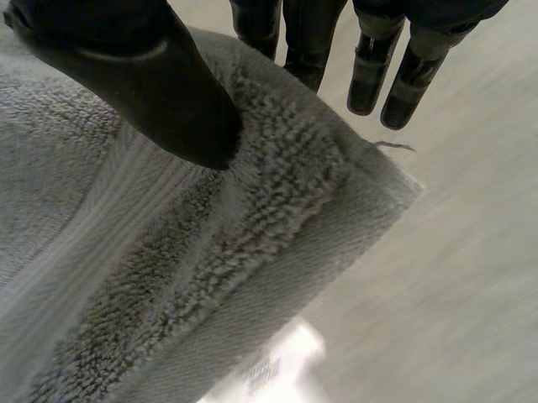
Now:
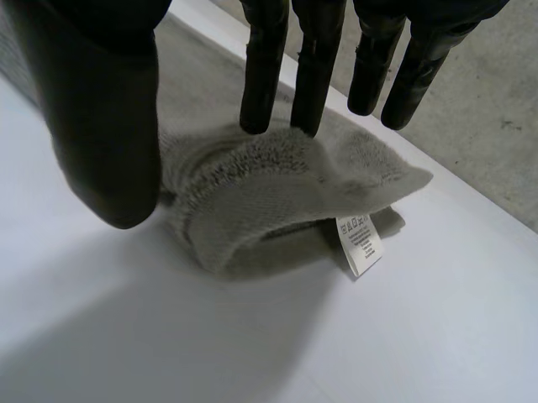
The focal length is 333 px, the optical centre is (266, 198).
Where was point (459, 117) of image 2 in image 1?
[319, 309]
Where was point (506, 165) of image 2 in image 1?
[350, 370]
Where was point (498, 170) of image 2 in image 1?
[343, 373]
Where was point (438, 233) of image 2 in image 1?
out of view
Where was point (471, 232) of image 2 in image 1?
out of view
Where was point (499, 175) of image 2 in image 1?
[344, 377]
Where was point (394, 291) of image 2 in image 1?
out of view
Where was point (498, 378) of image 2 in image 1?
out of view
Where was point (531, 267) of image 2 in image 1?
out of view
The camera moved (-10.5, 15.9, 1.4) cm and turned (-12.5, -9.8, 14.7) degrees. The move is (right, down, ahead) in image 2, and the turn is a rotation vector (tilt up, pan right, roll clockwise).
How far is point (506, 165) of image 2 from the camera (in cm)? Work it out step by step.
Match in image 1: (350, 370)
Lens distortion: small
With the camera's turn undone = (350, 370) rotated by (12.5, 9.8, -14.7) degrees = (437, 262)
Shift in y = 262 - 165 = 97 px
Pixels from centre = 262 - 198 = 64 px
Depth = (focal length * move down - pixels from centre * move ahead) / shift = (333 * 15.9 - 64 * 1.4) / 97 = (5294.7 - 89.6) / 97 = 5205.1 / 97 = 53.7 cm
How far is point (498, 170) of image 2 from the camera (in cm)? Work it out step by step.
Match in image 1: (343, 373)
Lens distortion: small
With the camera's turn undone = (343, 373) rotated by (12.5, 9.8, -14.7) degrees = (430, 266)
Shift in y = 266 - 170 = 96 px
Pixels from centre = 266 - 198 = 68 px
Depth = (focal length * move down - pixels from centre * move ahead) / shift = (333 * 15.9 - 68 * 1.4) / 96 = (5294.7 - 95.2) / 96 = 5199.5 / 96 = 54.2 cm
